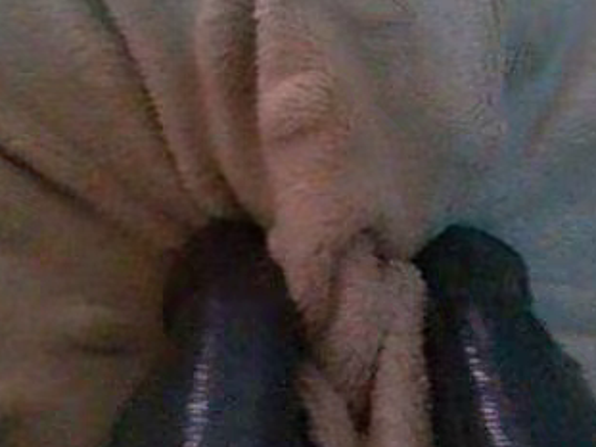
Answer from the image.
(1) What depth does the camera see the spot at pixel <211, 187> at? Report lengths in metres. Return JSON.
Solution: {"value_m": 0.093}
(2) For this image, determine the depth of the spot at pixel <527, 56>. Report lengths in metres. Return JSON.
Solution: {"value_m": 0.104}
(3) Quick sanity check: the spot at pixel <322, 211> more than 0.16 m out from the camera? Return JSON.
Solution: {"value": false}
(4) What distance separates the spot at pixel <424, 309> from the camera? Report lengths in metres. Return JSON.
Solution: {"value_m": 0.077}
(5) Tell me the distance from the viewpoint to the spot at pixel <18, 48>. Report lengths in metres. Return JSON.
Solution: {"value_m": 0.097}
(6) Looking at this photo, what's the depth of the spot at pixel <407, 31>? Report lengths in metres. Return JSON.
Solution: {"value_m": 0.093}
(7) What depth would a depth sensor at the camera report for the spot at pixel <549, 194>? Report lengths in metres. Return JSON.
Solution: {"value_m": 0.100}
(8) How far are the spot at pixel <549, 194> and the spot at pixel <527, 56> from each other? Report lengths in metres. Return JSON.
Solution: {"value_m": 0.019}
